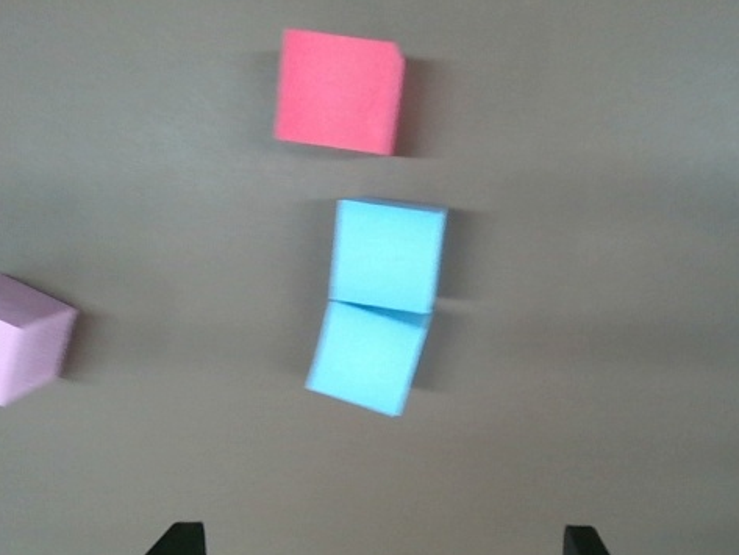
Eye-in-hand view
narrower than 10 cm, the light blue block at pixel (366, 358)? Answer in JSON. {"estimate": true}
